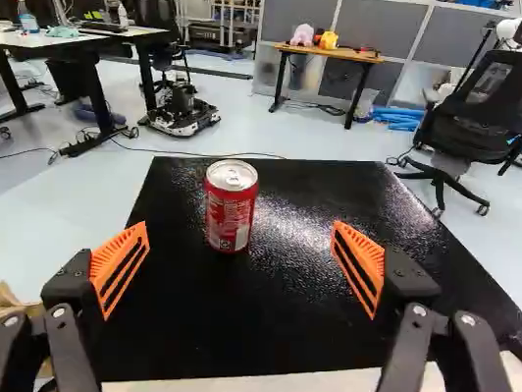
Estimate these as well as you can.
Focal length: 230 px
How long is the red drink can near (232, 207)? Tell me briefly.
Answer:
That's around 0.12 m.
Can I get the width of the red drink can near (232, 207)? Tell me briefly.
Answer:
It measures about 0.06 m.
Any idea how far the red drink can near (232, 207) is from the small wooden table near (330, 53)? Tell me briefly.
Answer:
About 2.52 m apart.
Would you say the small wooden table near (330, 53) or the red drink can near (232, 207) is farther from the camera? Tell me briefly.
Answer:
The small wooden table.
